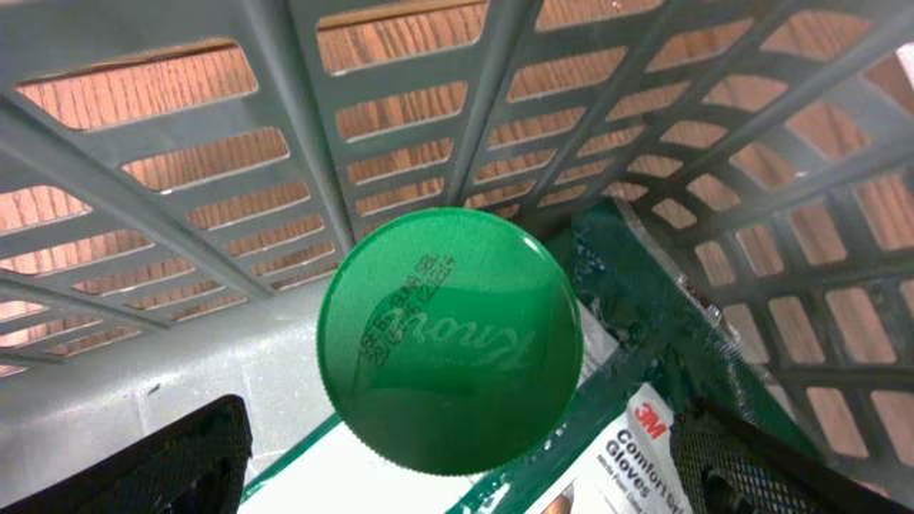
The remaining forward travel before the fingers are even with the green-lidded jar is 2.3 cm.
For a straight-on approach to the green-lidded jar, shift the end effector 0.1 cm to the left and 0.4 cm up.
